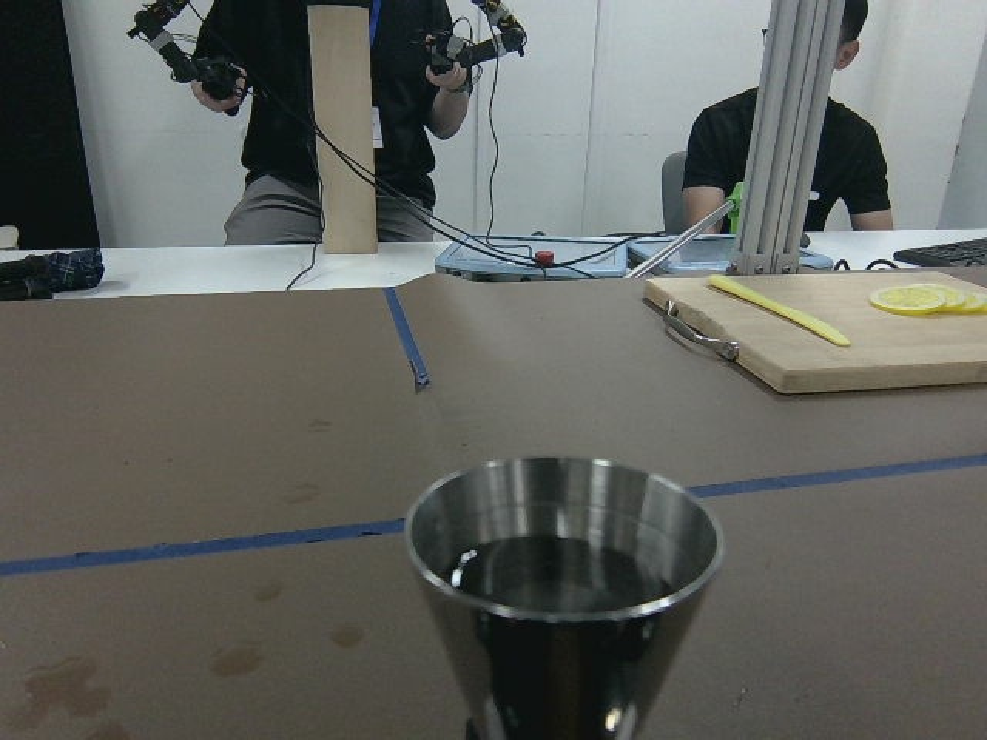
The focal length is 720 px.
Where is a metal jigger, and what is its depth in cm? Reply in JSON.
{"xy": [560, 654], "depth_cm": 9.9}
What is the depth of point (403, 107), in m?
1.564
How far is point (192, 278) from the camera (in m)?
1.092
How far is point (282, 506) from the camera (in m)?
0.341
